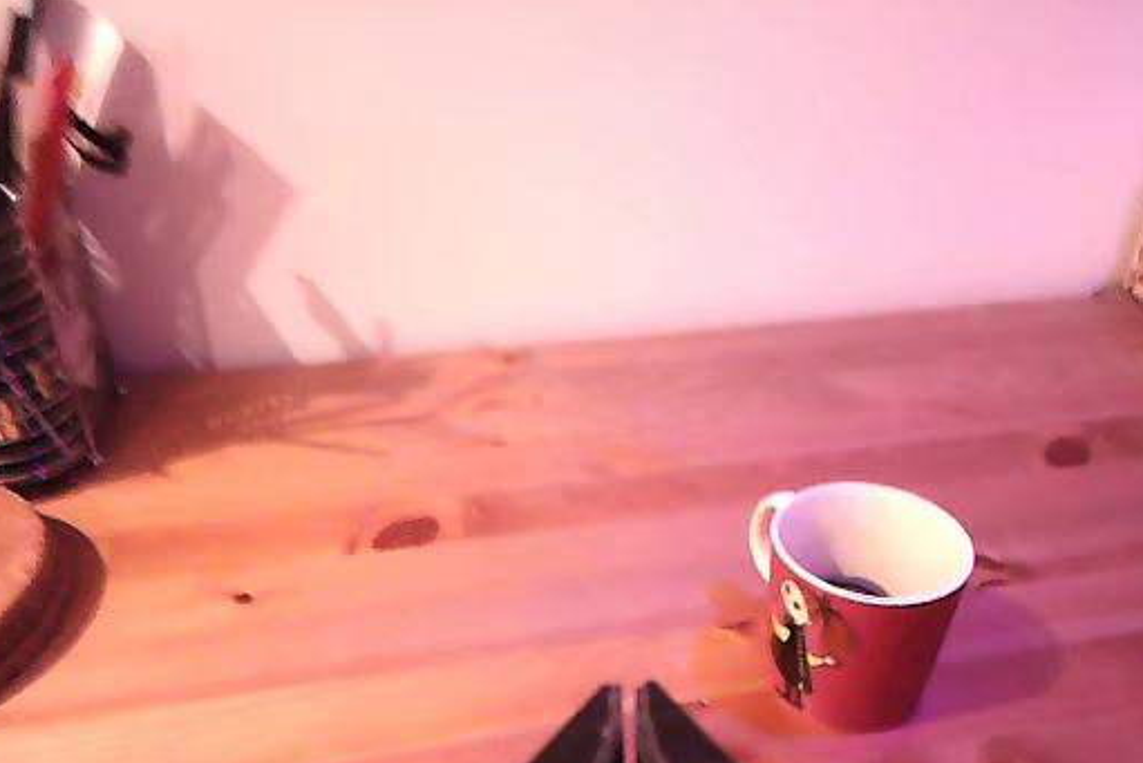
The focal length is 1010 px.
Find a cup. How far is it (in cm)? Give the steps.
Location: (864, 562)
Endpoints: (849, 481), (896, 725)
Size in the image = √((896 − 849)² + (725 − 481)²) = 248 px
Physical size ≈ 10.9 cm
Distance = focal length × physical size ÷ size in the image = 1010 × 10.9 ÷ 248 = 44.4 cm
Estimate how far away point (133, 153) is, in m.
0.612
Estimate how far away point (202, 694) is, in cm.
45.6
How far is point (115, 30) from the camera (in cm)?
57.0
